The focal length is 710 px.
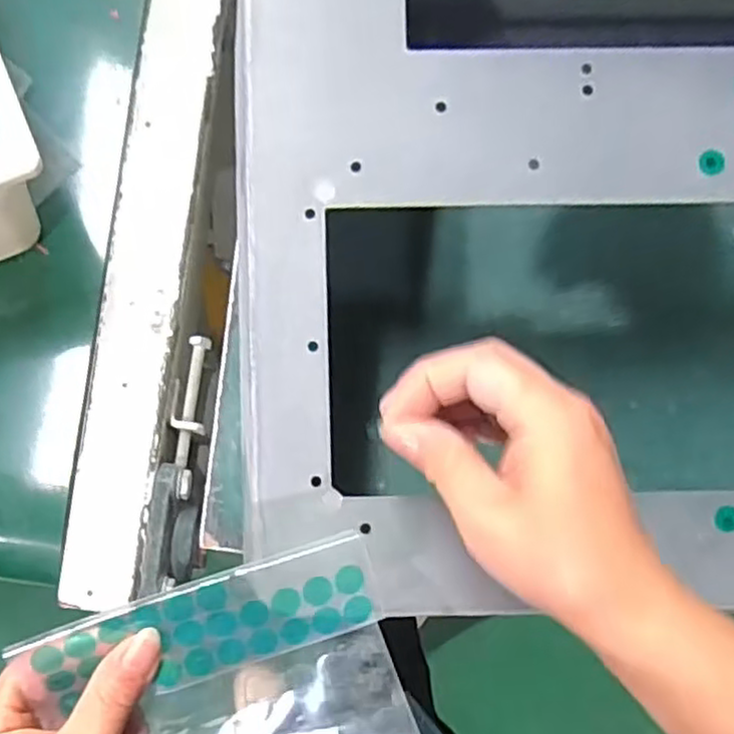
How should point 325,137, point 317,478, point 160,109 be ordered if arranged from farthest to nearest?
point 160,109
point 325,137
point 317,478

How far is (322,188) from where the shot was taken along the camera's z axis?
0.343 m

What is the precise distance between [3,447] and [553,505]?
0.328 m

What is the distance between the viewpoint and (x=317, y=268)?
0.333m

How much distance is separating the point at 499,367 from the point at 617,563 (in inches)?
2.96

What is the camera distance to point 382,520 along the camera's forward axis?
12.25 inches

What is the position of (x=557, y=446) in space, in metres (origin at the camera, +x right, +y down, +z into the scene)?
(0.058, 0.029, 0.245)

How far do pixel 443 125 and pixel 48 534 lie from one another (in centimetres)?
30.6

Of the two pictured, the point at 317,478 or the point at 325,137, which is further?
the point at 325,137

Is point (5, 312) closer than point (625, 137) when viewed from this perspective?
No

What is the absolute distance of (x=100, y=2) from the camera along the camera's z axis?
486 millimetres

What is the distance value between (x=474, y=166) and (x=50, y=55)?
29.4 centimetres

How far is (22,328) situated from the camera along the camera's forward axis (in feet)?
1.395

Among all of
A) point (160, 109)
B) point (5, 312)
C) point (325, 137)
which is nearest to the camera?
point (325, 137)

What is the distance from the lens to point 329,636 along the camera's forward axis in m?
0.264

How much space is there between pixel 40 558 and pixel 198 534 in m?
0.100

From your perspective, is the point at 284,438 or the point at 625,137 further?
the point at 625,137

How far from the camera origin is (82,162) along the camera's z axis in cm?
45.6

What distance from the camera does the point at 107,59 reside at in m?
0.477

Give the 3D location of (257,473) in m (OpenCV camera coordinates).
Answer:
(-0.049, 0.048, 0.306)

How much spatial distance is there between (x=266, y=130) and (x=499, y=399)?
6.68 inches

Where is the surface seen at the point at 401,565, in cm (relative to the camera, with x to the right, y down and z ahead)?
(1.4, 8.8, 30.9)

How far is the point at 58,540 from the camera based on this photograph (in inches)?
15.76
